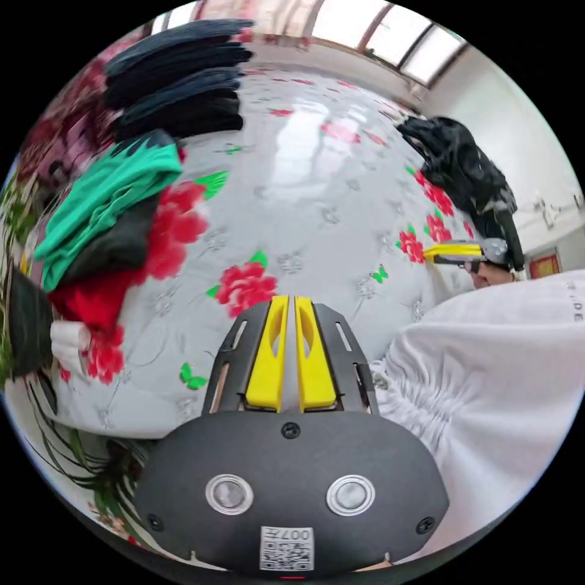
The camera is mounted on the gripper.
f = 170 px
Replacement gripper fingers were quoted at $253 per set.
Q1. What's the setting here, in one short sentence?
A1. It's an indoor room with windows and a large surface with clothes on it.

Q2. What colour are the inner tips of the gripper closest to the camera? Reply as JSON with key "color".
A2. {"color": "yellow"}

Q3. Based on this photo, what's the distance between point (448, 272) and the flowered bed cover at (317, 202), in millimetres?
A3. 297

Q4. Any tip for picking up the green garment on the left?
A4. Pinch a fold and lift slowly.

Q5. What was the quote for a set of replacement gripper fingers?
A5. $253 per set

